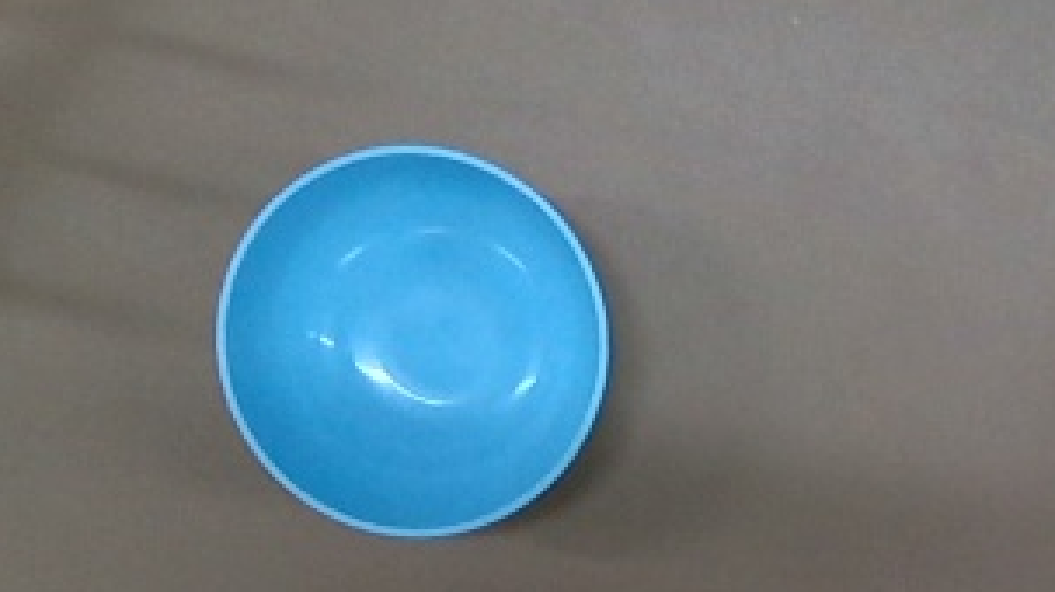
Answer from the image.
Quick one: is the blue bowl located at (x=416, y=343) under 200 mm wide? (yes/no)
yes
